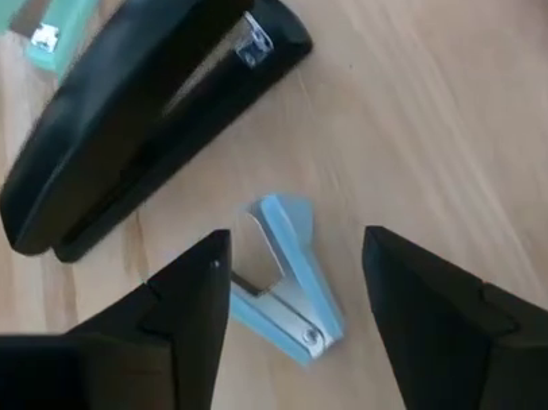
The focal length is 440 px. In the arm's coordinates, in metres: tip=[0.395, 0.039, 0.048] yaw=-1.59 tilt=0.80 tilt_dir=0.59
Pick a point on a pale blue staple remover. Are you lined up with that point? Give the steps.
Pale blue staple remover: pixel (285, 296)
Going straight down, the gripper lands at: (357, 258)
Gap right in the image: about -0.020 m
Gap up in the image: about -0.012 m
Image right, in the arm's axes = (cos(yaw), sin(yaw)) = (cos(-1.59), sin(-1.59)) = (-0.019, -1.000)
Image up, in the arm's axes = (-sin(yaw), cos(yaw)) = (1.000, -0.019)
Move = gap right * image right + gap up * image up = -0.020 * (-0.019, -1.000) + (-0.012) * (1.000, -0.019) = (-0.012, 0.020) m
New position = tip + move = (0.395, 0.039) + (-0.012, 0.020) = (0.383, 0.059) m
Length of the move = sqrt((-0.012)^2 + 0.020^2) = 0.023 m
Lined up (within 0.02 m)? 0.023 >= 0.02, so no
